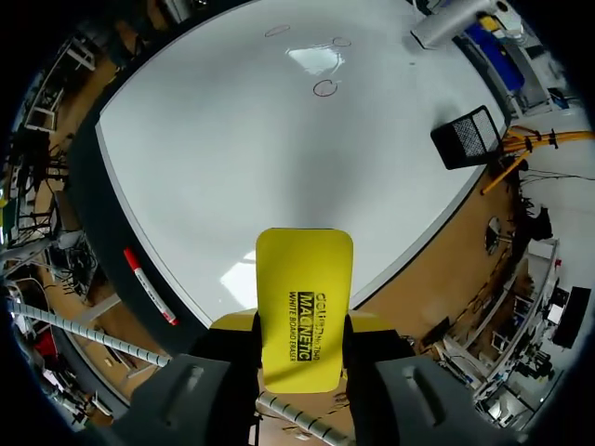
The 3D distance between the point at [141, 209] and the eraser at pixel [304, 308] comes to 0.28 m.
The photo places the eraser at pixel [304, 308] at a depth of 0.09 m.
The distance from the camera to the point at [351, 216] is 0.25 m.
